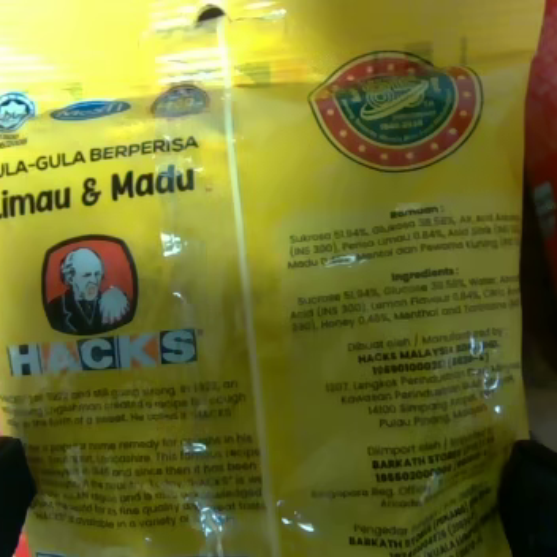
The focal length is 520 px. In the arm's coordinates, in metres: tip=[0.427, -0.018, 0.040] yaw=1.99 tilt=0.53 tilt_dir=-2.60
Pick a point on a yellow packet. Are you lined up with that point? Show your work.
Yellow packet: at (244, 179)
Spot straight below the gripper: (254, 467)
Gap right in the image ≈ 0.000 m
Gap up in the image ≈ 0.051 m
Image right, in the arm's axes = (cos(yaw), sin(yaw)) = (cos(1.99), sin(1.99)) = (-0.407, 0.913)
Image up, in the arm's axes = (-sin(yaw), cos(yaw)) = (-0.913, -0.407)
Move = gap right · image right + gap up · image up = 0.000 · (-0.407, 0.913) + 0.051 · (-0.913, -0.407) = (-0.047, -0.021) m
Goal = tip + move = (0.427, -0.018) + (-0.047, -0.021) = (0.380, -0.039) m
Distance to move = √((-0.047)² + (-0.021)²) = 0.051 m
Lined up (within 0.02 m)? 0.051 ≥ 0.02, so no
